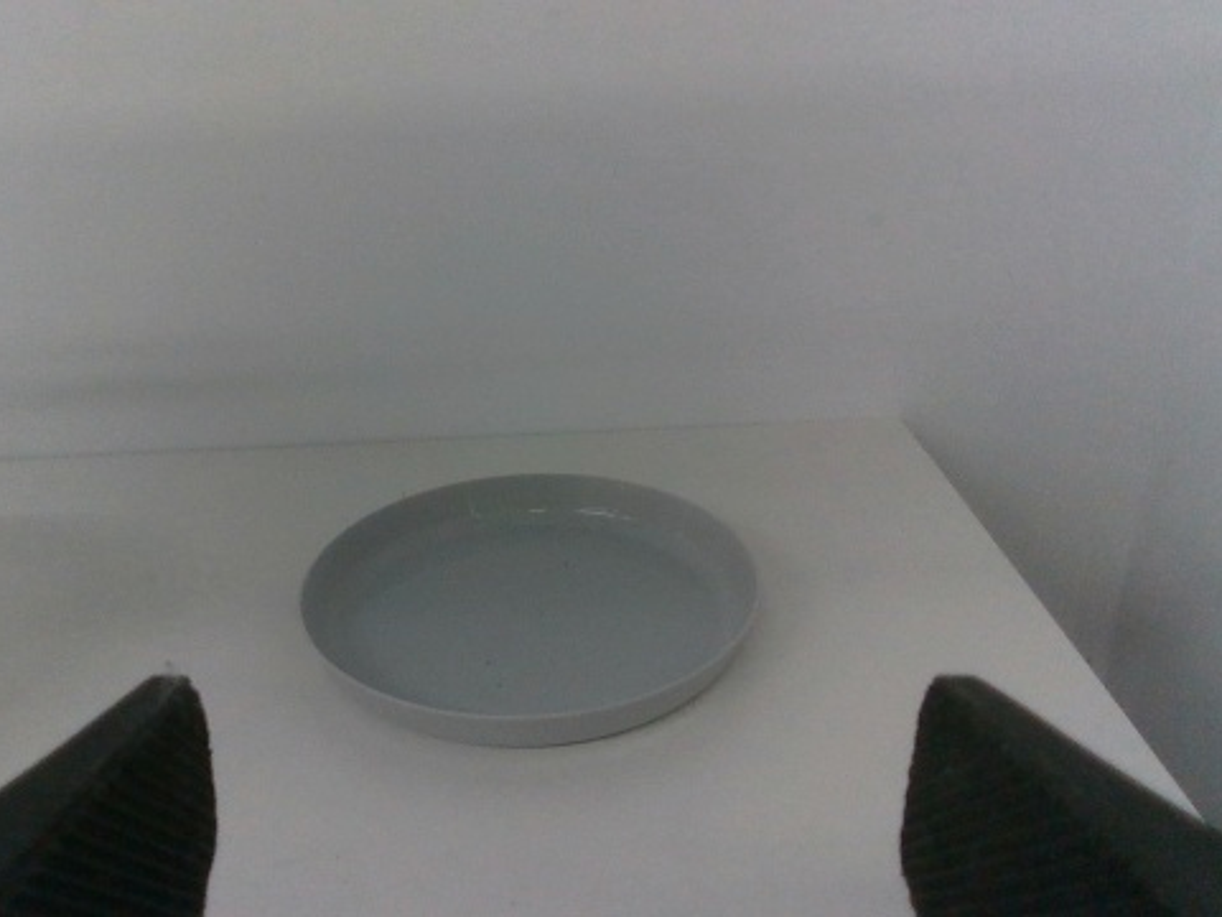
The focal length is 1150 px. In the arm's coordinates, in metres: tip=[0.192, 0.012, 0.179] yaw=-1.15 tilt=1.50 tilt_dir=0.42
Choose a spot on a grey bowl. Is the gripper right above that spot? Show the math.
Grey bowl: at (530, 602)
Spot straight below the gripper: below the picture
Gap right in the picture ~ 0.003 m
Gap up in the picture ~ 0.325 m
Picture right, in the arm's axes = (cos(yaw), sin(yaw)) = (cos(-1.15), sin(-1.15)) = (0.408, -0.913)
Picture up, in the arm's axes = (-sin(yaw), cos(yaw)) = (0.913, 0.408)
Move = gap right * picture right + gap up * picture up = 0.003 * (0.408, -0.913) + 0.325 * (0.913, 0.408) = (0.298, 0.130) m
Target = tip + move = (0.192, 0.012) + (0.298, 0.130) = (0.490, 0.142) m
Distance to move = sqrt(0.298**2 + 0.130**2) = 0.325 m
Lined up (within 0.02 m)? 0.325 >= 0.02, so no
